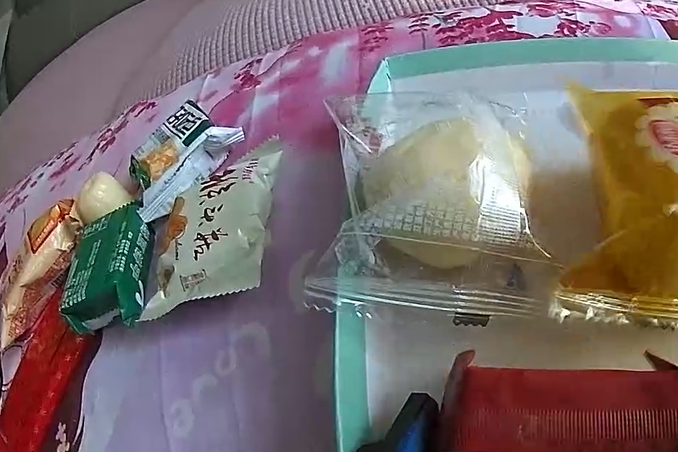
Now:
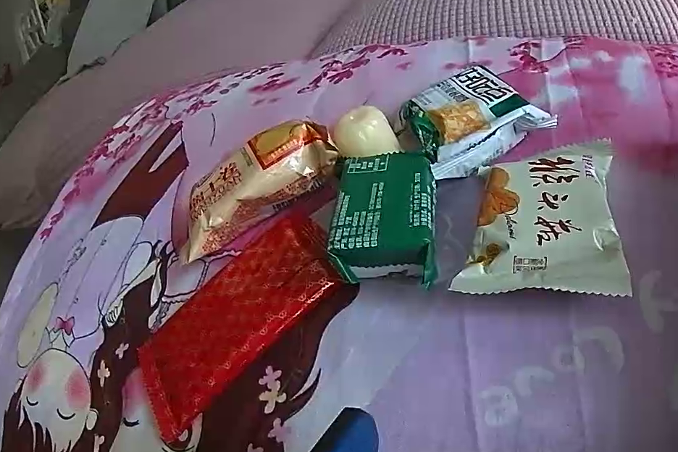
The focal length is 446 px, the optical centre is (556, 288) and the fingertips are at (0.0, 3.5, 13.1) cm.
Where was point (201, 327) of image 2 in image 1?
[19, 403]
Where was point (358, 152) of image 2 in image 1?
[93, 217]
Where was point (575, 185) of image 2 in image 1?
[231, 193]
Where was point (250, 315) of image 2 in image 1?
[42, 383]
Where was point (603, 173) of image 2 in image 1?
[266, 171]
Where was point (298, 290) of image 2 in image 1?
[65, 351]
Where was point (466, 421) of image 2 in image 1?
[163, 436]
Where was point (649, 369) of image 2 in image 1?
[295, 353]
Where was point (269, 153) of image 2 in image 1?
[36, 238]
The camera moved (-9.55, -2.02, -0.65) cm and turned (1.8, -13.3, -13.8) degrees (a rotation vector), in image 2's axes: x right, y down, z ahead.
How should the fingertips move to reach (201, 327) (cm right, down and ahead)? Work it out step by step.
Match in image 1: (19, 403)
Lens distortion: too large to triangulate
Depth by eye ≈ 15.5 cm
Right of the camera ≈ -16.2 cm
Down from the camera ≈ 1.8 cm
Offset = (right, down, depth) - fingertips = (-16.2, 1.8, 15.5) - (0.0, 3.5, 13.1) = (-16.2, -1.7, 2.4) cm
Would closing now pinch that exact spot? no
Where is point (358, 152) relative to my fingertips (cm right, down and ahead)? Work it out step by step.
Match in image 1: (93, 217)
Lens distortion: too large to triangulate
Depth by eye ≈ 19.4 cm
Right of the camera ≈ -9.6 cm
Down from the camera ≈ -6.6 cm
Offset = (right, down, depth) - fingertips = (-9.6, -6.6, 19.4) - (0.0, 3.5, 13.1) = (-9.6, -10.1, 6.3) cm
Would closing now pinch that exact spot? no
